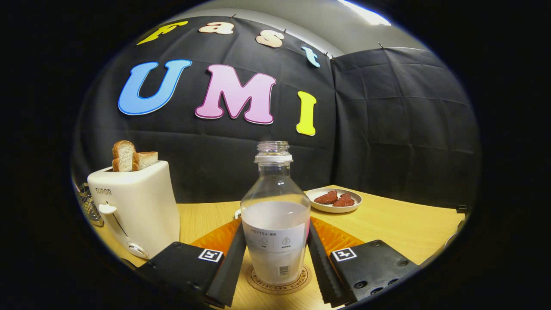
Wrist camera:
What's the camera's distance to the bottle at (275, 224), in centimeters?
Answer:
9.5
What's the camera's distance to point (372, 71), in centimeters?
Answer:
71.1
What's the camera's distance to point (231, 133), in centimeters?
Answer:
49.6
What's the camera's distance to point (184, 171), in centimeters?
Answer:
39.4
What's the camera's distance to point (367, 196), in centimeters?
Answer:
48.8
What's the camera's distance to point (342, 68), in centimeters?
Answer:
90.6
